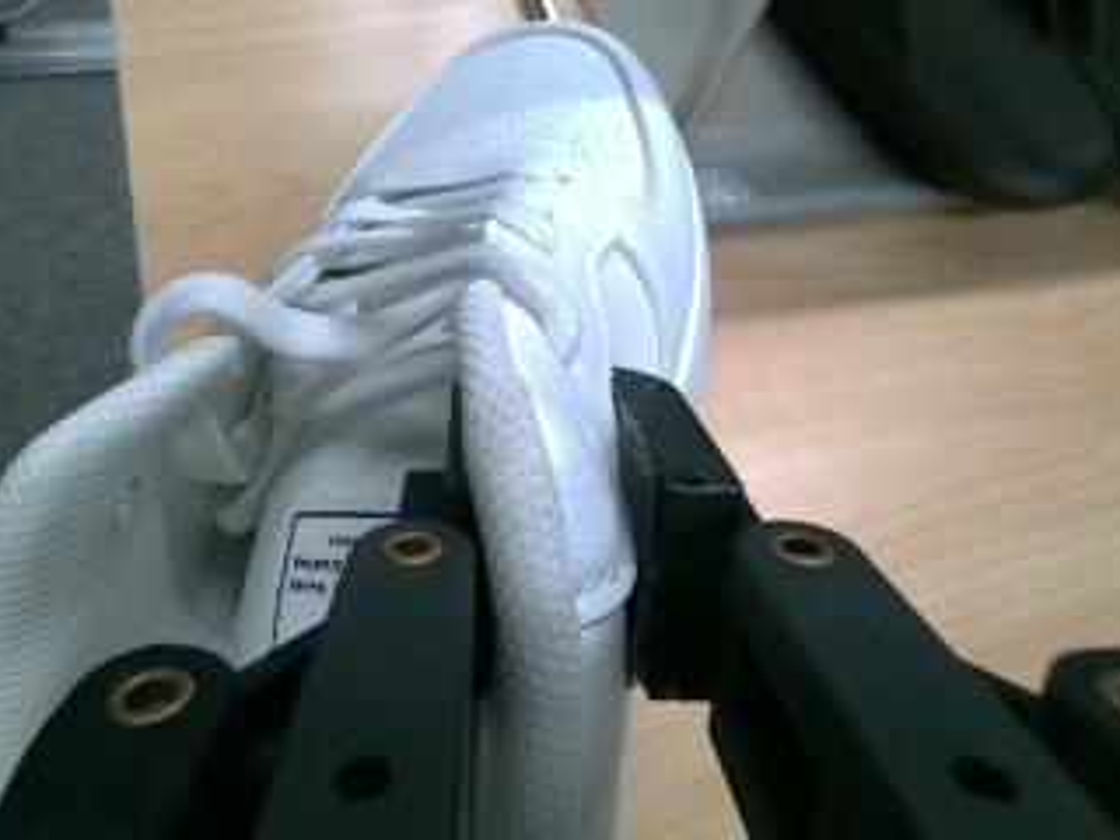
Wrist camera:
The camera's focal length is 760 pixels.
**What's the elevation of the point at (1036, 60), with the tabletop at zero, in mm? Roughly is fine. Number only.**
37

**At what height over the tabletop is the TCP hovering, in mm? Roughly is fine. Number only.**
105

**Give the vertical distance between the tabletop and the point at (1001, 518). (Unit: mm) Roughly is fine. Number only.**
0

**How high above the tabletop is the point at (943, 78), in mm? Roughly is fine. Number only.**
36

